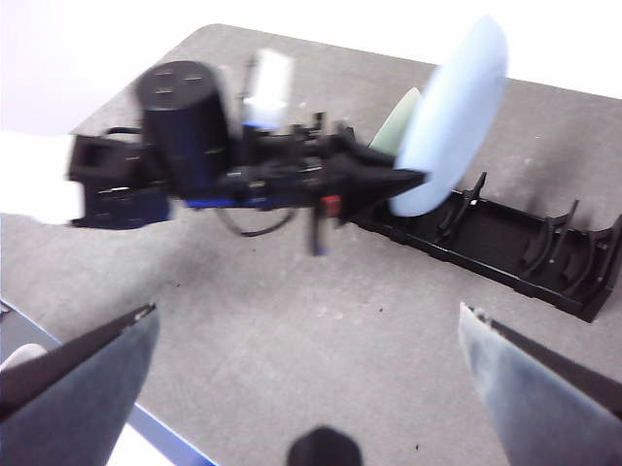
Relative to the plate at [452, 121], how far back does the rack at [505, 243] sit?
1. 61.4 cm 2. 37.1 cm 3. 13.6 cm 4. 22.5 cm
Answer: 4. 22.5 cm
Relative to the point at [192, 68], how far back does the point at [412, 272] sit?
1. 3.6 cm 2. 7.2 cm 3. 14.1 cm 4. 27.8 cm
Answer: 4. 27.8 cm
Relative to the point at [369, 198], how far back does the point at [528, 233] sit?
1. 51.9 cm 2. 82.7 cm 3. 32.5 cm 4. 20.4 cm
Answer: 4. 20.4 cm
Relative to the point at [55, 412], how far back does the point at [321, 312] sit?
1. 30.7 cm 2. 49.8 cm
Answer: 2. 49.8 cm
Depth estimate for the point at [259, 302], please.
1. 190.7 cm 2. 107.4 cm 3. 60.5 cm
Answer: 3. 60.5 cm
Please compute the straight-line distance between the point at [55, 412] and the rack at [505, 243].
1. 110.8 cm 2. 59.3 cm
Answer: 2. 59.3 cm
